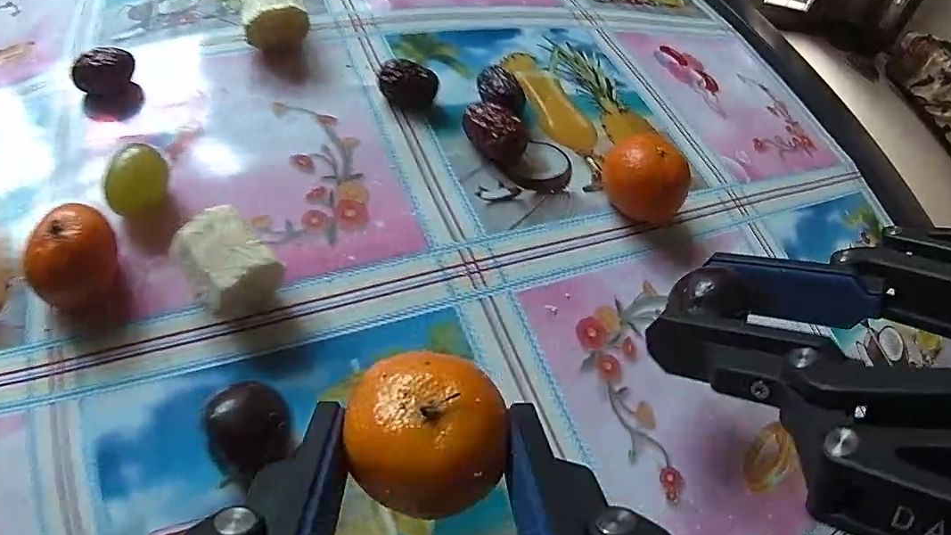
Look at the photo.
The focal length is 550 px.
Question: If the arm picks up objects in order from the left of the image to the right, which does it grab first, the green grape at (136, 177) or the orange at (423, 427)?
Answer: The green grape

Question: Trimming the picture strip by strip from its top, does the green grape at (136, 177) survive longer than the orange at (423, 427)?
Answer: No

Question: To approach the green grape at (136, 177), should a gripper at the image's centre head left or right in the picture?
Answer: Left

